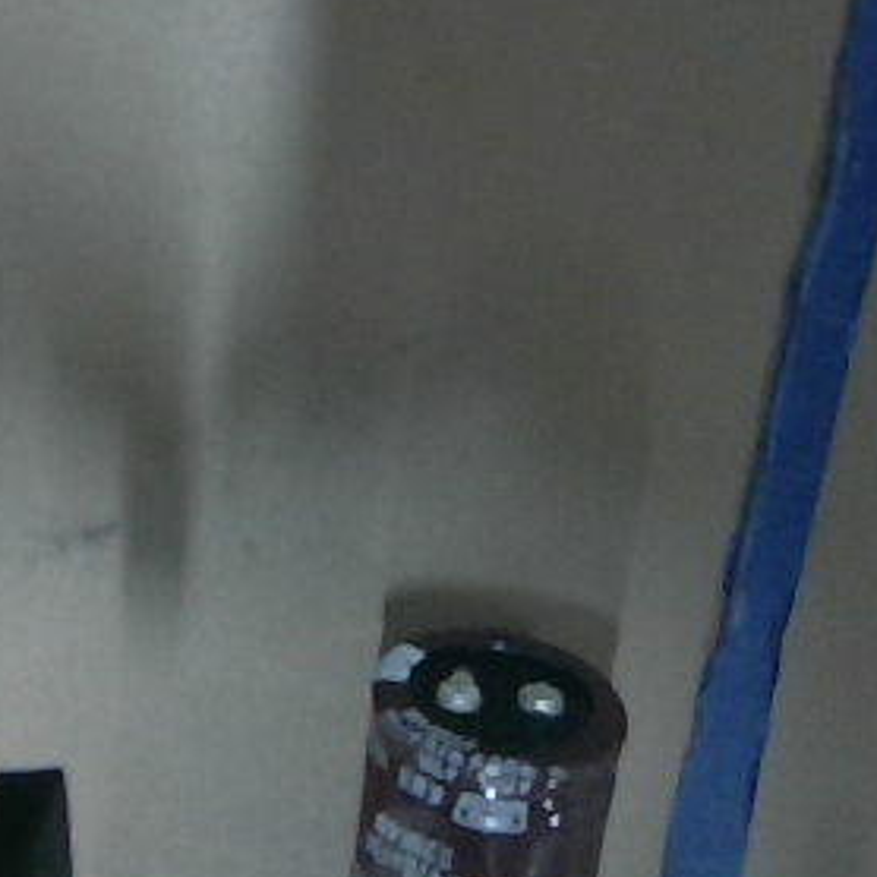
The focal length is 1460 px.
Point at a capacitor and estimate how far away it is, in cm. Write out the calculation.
Pixel: (496, 733)
Edges: (359, 821), (597, 849)
Apparent size = sqrt((597 - 359)^2 + (849 - 821)^2) = 240 px
Real size ≈ 2.8 cm
Depth = focal length * real size / apparent size = 1460 * 2.8 / 240 = 17.0 cm
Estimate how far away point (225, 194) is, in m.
0.175
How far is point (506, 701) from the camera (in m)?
0.174
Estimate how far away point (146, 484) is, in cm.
18.5
